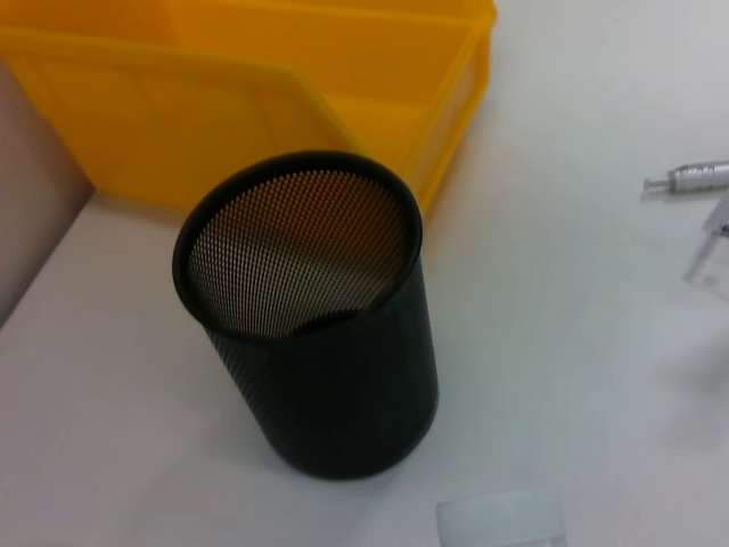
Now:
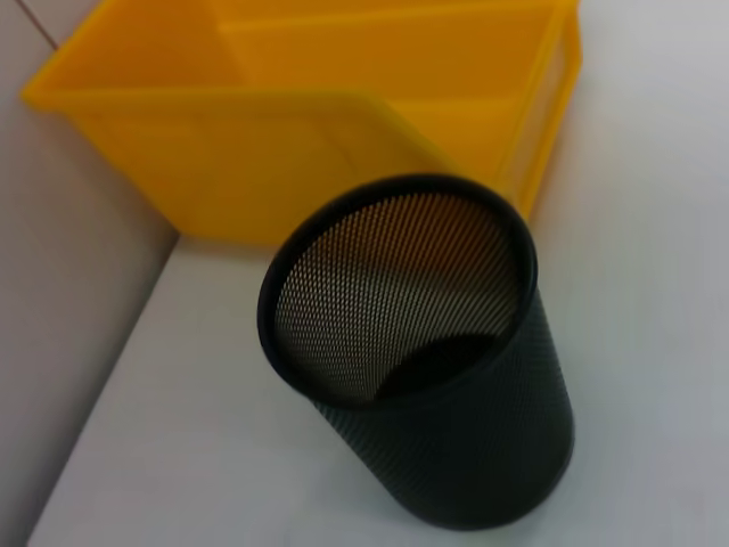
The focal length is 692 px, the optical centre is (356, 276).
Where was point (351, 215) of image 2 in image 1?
[268, 182]
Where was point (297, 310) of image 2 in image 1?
[209, 261]
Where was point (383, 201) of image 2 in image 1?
[299, 172]
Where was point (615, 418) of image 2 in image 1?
[475, 392]
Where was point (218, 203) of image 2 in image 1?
[139, 162]
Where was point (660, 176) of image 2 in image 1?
[540, 193]
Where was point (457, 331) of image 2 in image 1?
[350, 304]
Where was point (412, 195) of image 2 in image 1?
[325, 171]
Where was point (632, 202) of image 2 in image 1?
[515, 212]
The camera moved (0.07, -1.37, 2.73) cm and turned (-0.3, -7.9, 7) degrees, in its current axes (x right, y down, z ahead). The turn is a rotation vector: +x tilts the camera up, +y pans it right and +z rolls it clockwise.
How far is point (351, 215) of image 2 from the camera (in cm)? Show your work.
In image 1: (268, 182)
Lens distortion: small
With the camera's turn undone = (268, 182) rotated by (0.3, 7.9, -7) degrees = (353, 185)
Shift in y = 185 - 215 = -30 px
Pixels from centre = 185 - 276 = -91 px
Depth = (focal length * move down - pixels from centre * move ahead) / shift = (692 * (-1.37) - (-91) * 2.73) / (-30) = (-948.04 - (-248.43)) / (-30) = -699.61 / (-30) = 23.3 cm
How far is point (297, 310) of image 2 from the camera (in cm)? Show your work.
In image 1: (209, 261)
Lens distortion: small
With the camera's turn undone = (209, 261) rotated by (0.3, 7.9, -7) degrees = (305, 270)
Shift in y = 270 - 310 = -40 px
Pixels from centre = 270 - 276 = -6 px
Depth = (focal length * move down - pixels from centre * move ahead) / shift = (692 * (-1.37) - (-6) * 2.73) / (-40) = (-948.04 - (-16.38)) / (-40) = -931.66 / (-40) = 23.3 cm
